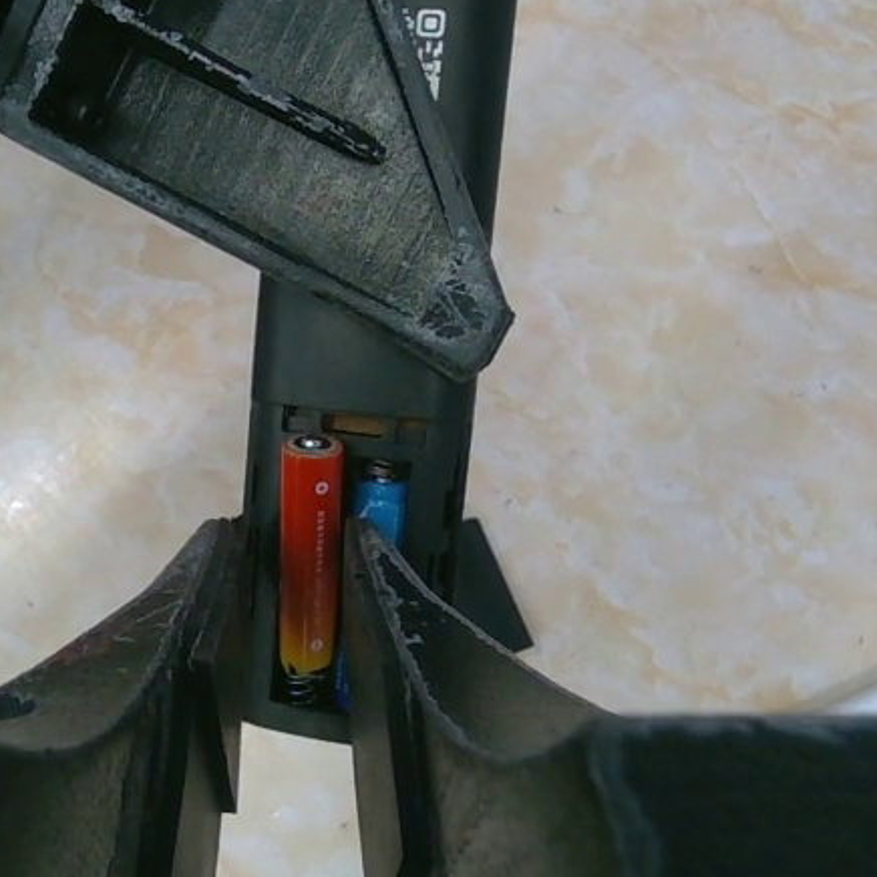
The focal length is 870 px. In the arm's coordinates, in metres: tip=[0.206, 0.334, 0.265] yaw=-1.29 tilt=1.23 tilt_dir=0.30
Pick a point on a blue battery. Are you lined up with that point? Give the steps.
Blue battery: at (381, 489)
Where the gripper would land if lowered vertically: (291, 535)
Error right in the picture: about 0.016 m
Error up in the picture: about 0.007 m
Picture right, in the arm's axes = (cos(yaw), sin(yaw)) = (cos(-1.29), sin(-1.29)) = (0.277, -0.961)
Picture up, in the arm's axes = (-sin(yaw), cos(yaw)) = (0.961, 0.277)
Move = error right * picture right + error up * picture up = 0.016 * (0.277, -0.961) + 0.007 * (0.961, 0.277) = (0.011, -0.013) m
Goal = tip + move = (0.206, 0.334) + (0.011, -0.013) = (0.217, 0.321) m
Length of the move = sqrt(0.011^2 + (-0.013)^2) = 0.017 m
Lined up (within 0.02 m)? 0.017 < 0.02, so yes
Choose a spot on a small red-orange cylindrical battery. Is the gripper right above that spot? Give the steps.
Small red-orange cylindrical battery: at (310, 465)
Where the gripper would land if lowered vertically: (291, 535)
Error right in the picture: about 0.004 m
Error up in the picture: about 0.008 m
Picture right, in the arm's axes = (cos(yaw), sin(yaw)) = (cos(-1.29), sin(-1.29)) = (0.277, -0.961)
Picture up, in the arm's axes = (-sin(yaw), cos(yaw)) = (0.961, 0.277)
Move = error right * picture right + error up * picture up = 0.004 * (0.277, -0.961) + 0.008 * (0.961, 0.277) = (0.009, -0.002) m
Goal = tip + move = (0.206, 0.334) + (0.009, -0.002) = (0.215, 0.332) m
Length of the move = sqrt(0.009^2 + (-0.002)^2) = 0.009 m
Lined up (within 0.02 m)? 0.009 < 0.02, so yes
